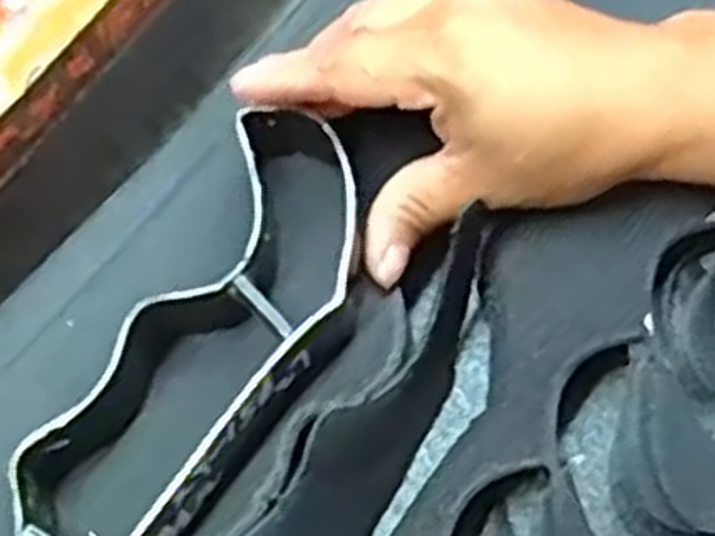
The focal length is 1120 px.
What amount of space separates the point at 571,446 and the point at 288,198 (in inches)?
5.41

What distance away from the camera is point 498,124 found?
13.80 inches

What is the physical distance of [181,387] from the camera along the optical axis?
39.0 centimetres

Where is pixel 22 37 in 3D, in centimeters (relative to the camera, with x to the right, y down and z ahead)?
(-10.6, -7.3, 37.5)

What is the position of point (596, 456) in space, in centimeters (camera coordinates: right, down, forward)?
(8.4, 6.6, 38.2)

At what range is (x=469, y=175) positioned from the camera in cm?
36.9

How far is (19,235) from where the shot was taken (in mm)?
441

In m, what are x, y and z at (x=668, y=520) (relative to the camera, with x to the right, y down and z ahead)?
(0.098, 0.080, 0.342)

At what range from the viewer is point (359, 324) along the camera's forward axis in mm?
385

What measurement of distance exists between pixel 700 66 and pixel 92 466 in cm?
23.8

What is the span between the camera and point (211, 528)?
367 mm

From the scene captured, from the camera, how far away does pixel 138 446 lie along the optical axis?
383mm

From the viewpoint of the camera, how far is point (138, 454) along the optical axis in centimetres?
38.2

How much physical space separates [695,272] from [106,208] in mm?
218

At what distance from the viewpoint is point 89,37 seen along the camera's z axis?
384 millimetres

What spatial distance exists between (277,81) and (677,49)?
0.131 m
